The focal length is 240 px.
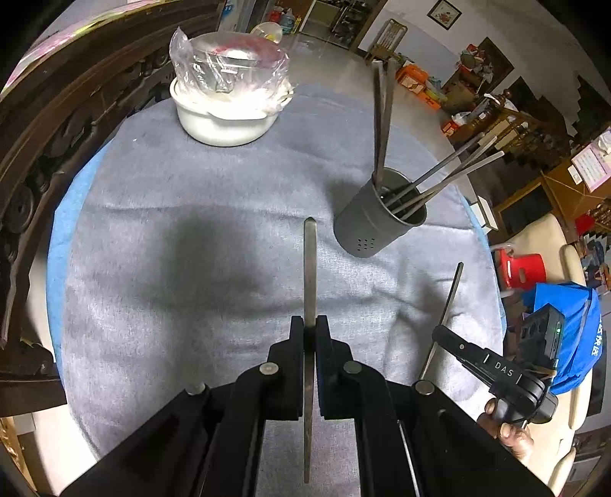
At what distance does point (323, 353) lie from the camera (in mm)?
81

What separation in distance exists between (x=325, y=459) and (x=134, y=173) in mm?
424

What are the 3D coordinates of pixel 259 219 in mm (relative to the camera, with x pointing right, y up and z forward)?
(-55, 52, 277)

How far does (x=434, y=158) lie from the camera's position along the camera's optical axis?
1.755ft

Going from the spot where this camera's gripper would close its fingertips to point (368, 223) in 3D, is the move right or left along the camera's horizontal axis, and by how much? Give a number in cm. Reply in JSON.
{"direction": "right", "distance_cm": 7.0}

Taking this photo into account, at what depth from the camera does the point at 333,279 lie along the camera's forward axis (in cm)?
28.2

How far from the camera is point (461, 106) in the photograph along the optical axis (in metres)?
2.818

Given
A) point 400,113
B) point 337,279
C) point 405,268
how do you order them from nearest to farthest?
point 337,279 < point 405,268 < point 400,113

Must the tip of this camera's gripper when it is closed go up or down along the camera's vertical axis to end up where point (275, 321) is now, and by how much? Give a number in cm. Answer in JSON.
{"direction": "down", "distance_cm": 2.7}

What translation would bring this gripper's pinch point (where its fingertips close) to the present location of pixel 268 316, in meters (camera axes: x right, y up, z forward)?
(-0.038, -0.021, 0.108)

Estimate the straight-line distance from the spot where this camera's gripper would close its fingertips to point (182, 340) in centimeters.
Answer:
14.3

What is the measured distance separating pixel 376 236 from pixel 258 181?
16.9 centimetres

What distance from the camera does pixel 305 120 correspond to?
15.31 inches

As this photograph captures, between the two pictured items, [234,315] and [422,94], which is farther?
[422,94]

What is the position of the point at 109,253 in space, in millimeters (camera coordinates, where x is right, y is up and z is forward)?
(-218, 10, 193)

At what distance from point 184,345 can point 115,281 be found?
10.3 cm

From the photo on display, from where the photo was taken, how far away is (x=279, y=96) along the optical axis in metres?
0.250

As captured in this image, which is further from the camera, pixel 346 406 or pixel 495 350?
pixel 495 350

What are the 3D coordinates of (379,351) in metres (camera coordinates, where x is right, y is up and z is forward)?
(0.093, -0.112, 0.268)

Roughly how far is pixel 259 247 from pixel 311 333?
0.593 feet

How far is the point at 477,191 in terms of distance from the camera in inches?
75.93

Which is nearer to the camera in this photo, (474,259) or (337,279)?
(337,279)

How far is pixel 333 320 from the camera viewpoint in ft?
0.858

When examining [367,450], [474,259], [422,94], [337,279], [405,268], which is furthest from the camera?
[422,94]

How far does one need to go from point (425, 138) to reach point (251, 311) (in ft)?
8.781

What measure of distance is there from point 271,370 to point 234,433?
2.8 cm

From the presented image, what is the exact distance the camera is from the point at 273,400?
6.2 cm
